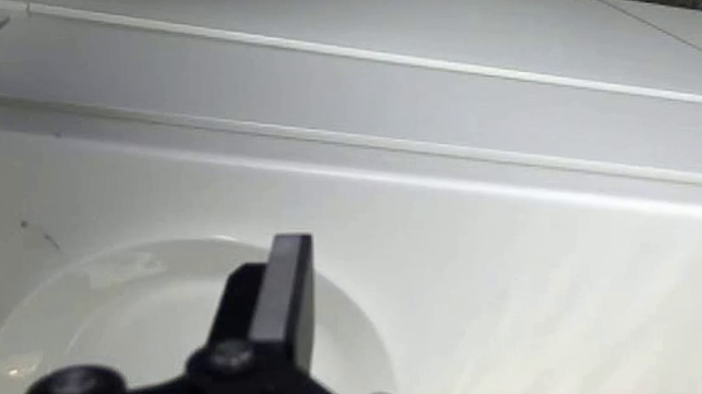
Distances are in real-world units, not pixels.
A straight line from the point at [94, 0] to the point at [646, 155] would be 40 centimetres long.
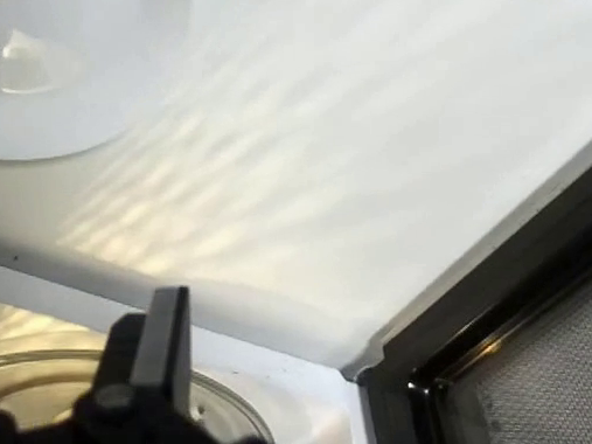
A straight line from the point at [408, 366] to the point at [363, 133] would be 17 centimetres long.
